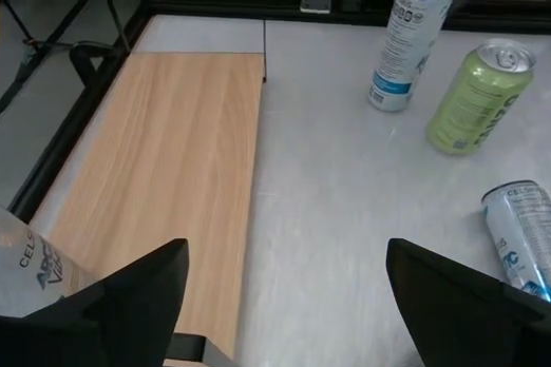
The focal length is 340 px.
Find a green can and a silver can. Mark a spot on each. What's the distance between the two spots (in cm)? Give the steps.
Green can: at (493, 78), depth ≈ 33.3 cm
Silver can: at (547, 272), depth ≈ 28.8 cm
Difference across the image ≈ 18.2 cm
Depth difference = 33.3 − 28.8 = 4.5 cm
Straight-line distance = √(difference across the image² + depth difference²) = √(18.2² + 4.5²) = 18.7 cm
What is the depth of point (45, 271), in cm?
22.6
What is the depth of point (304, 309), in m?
0.331
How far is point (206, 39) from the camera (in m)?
0.583
